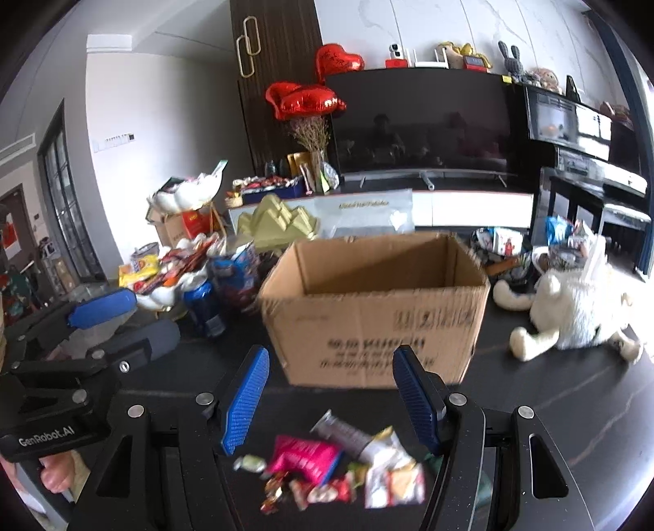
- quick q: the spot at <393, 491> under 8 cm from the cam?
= no
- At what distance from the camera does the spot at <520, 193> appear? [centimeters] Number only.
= 108.9
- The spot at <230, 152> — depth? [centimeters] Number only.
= 296.3
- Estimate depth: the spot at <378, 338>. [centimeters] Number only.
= 25.0
